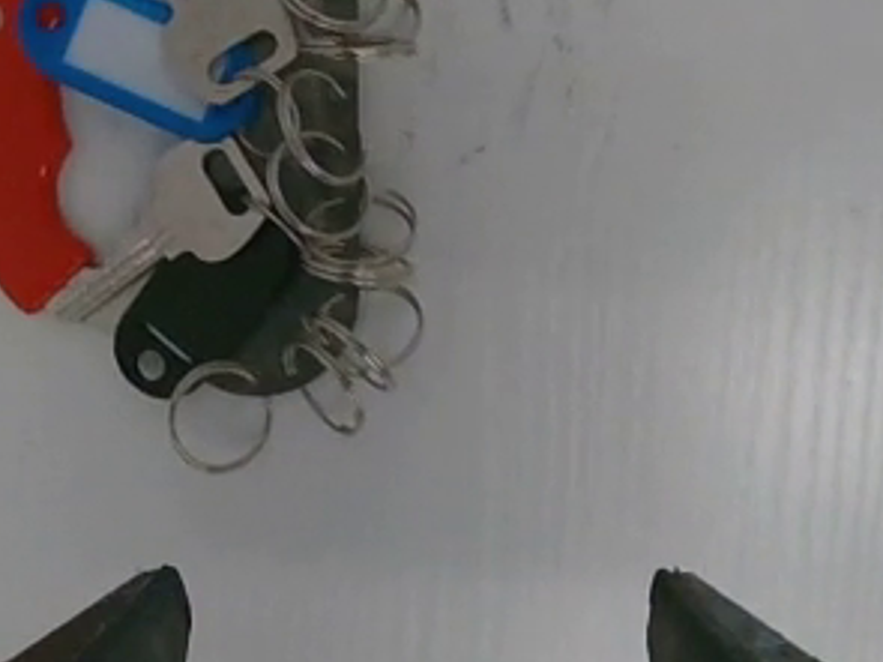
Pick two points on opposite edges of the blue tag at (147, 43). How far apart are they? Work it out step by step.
Actual span ≈ 2.4 cm
Opposite edges: (118, 110), (166, 0)
Span in the image = sqrt((166 - 118)^2 + (110 - 0)^2) = 120 px
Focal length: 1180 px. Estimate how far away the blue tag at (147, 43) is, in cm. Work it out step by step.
Distance = focal length * actual span / span in the image = 1180 * 2.4 / 120 = 23.6 cm
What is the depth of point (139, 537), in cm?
26.0
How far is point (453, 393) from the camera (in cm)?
24.4
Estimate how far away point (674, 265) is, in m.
0.23
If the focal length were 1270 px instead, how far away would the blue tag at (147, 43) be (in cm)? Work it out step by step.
Distance = focal length * actual span / span in the image = 1270 * 2.4 / 120 = 25.4 cm
